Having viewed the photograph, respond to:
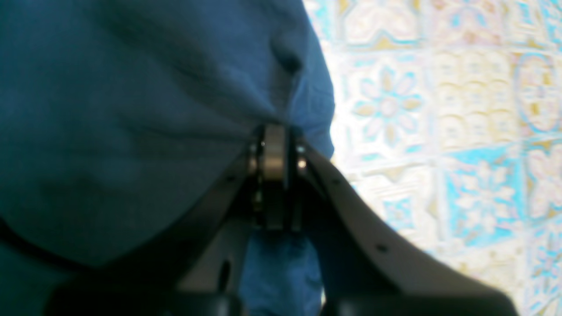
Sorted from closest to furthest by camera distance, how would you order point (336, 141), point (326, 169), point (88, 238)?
point (326, 169) → point (88, 238) → point (336, 141)

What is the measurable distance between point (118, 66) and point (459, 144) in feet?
0.87

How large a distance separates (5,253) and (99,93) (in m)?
0.10

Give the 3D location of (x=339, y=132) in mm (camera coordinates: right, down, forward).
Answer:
(46, -20, 189)

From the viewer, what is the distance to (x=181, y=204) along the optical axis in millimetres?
140

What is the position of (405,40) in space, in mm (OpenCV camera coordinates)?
(107, -101, 205)

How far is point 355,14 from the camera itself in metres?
0.20

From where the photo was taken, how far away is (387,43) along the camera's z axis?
0.20 meters

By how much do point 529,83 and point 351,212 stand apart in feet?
0.97

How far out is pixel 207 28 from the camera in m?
0.14

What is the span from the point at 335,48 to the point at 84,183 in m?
0.19

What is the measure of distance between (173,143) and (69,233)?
0.07m

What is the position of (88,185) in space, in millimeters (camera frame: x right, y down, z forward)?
(-106, 15, 132)

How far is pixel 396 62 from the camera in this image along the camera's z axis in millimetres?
202

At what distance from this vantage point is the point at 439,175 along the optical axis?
0.679ft

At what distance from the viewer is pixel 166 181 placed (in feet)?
0.46

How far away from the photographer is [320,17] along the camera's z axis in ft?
0.62

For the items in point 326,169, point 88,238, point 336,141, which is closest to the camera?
point 326,169

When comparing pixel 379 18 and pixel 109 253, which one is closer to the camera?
pixel 109 253

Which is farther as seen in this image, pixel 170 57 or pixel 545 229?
pixel 545 229

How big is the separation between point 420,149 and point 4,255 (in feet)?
0.92

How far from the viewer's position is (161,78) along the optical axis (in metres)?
0.14

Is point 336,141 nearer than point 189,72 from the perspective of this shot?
No
